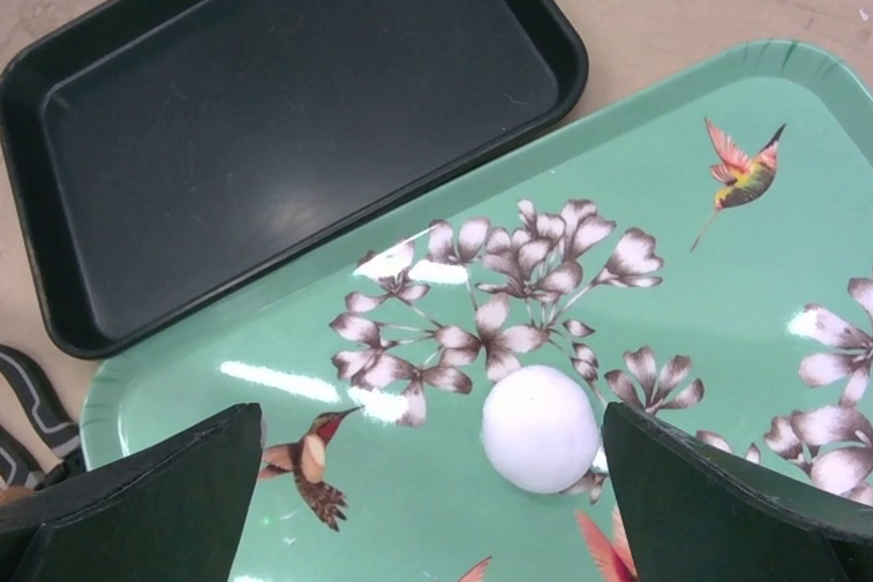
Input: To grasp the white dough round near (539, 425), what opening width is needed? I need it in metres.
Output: about 0.056m
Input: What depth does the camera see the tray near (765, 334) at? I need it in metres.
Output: about 0.278m
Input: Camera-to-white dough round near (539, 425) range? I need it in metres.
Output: about 0.267m
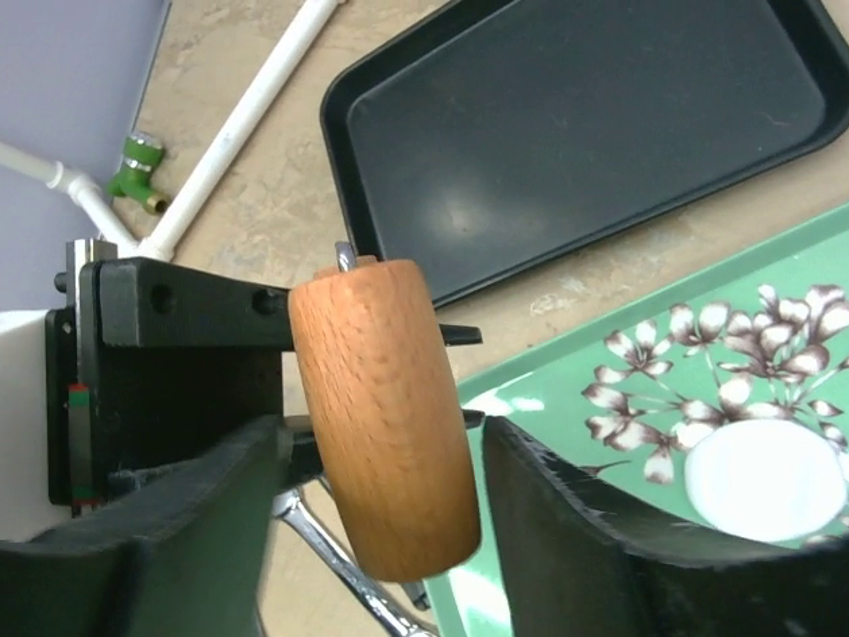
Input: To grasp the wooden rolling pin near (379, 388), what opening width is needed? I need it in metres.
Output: about 0.031m
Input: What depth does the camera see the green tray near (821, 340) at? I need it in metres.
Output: about 0.334m
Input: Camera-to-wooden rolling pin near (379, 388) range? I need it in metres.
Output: about 0.116m
